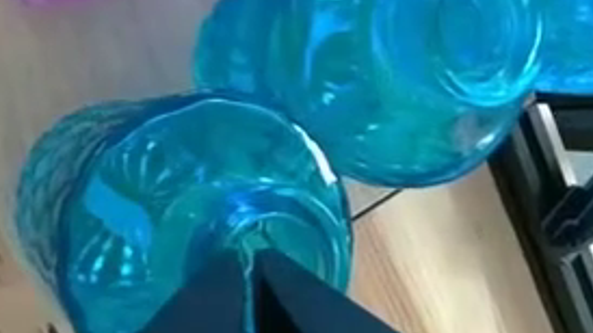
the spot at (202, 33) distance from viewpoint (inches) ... 8.3
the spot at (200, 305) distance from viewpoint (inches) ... 3.2
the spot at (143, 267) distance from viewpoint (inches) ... 4.8
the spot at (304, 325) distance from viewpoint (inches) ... 3.1
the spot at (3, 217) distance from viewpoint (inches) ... 7.6
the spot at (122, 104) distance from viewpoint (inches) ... 8.1
